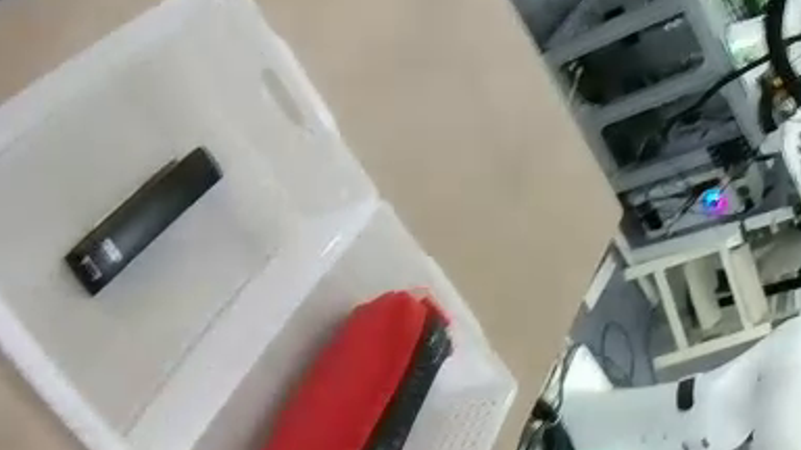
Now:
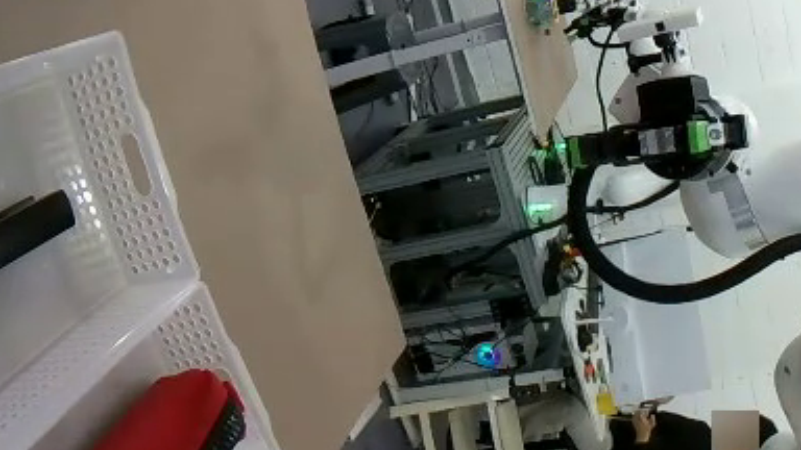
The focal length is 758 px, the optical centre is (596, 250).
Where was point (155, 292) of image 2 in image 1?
[331, 224]
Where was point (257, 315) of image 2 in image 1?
[455, 217]
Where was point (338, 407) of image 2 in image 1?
[558, 293]
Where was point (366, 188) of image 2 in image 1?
[563, 57]
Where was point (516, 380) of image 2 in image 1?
[746, 224]
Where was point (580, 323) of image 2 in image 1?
out of view
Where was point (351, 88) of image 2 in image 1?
out of view
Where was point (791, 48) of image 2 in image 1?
out of view
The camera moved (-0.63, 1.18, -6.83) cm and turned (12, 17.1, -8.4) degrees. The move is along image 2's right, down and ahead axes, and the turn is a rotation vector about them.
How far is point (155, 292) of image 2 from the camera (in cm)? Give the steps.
Same point in image 1: (331, 224)
Lens distortion: too large to triangulate
Depth ≈ 53.4 cm
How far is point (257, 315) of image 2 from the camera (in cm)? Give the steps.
Same point in image 1: (455, 217)
Lens distortion: too large to triangulate
Depth ≈ 74.9 cm
